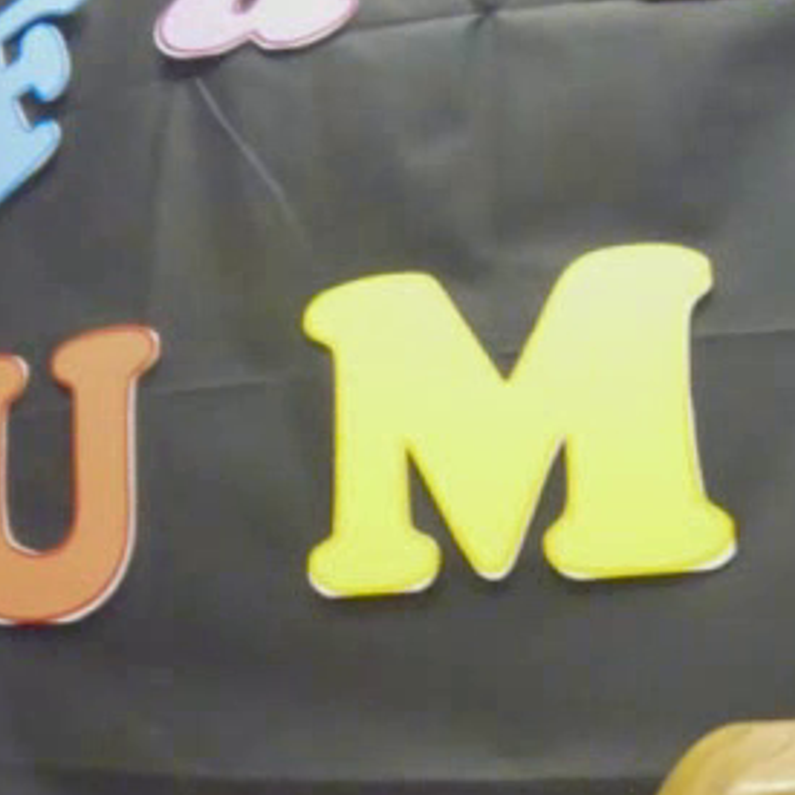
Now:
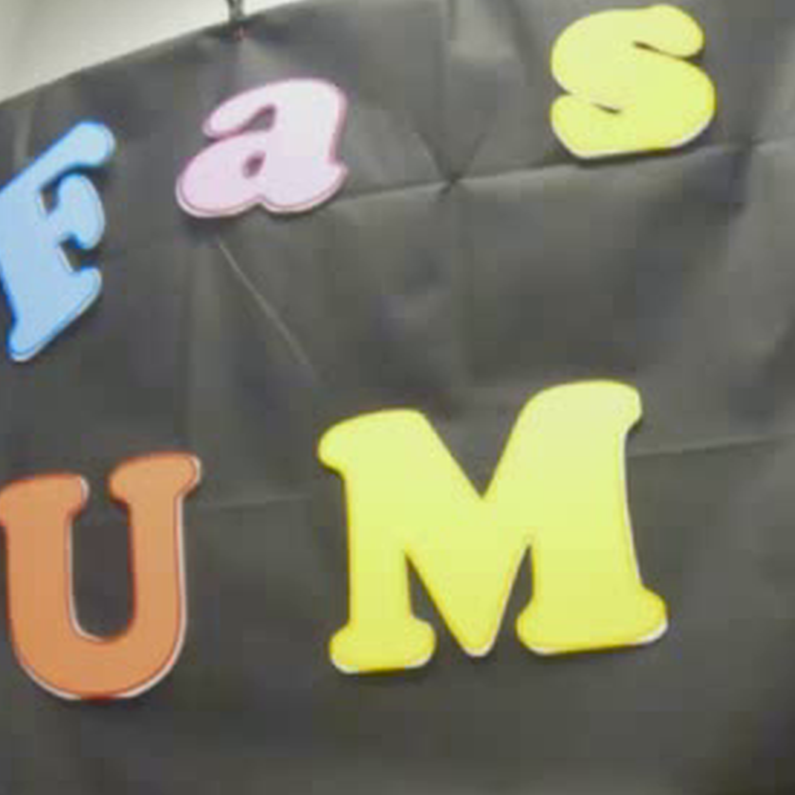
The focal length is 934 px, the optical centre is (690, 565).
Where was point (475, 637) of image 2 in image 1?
[491, 556]
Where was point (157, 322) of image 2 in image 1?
[120, 176]
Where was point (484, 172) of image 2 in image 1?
[525, 4]
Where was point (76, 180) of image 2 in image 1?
[43, 30]
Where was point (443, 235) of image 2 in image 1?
[471, 73]
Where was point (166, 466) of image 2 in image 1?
[119, 342]
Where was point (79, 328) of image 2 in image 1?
[31, 188]
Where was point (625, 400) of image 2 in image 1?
[691, 268]
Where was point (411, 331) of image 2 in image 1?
[425, 181]
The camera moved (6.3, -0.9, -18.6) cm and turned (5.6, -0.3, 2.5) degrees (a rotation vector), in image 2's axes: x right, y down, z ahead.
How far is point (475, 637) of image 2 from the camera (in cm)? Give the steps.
In image 1: (491, 556)
Lens distortion: too large to triangulate
Depth by eye: about 91.3 cm
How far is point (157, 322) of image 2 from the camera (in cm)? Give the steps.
In image 1: (120, 176)
Lens distortion: too large to triangulate
Depth by eye: about 94.2 cm
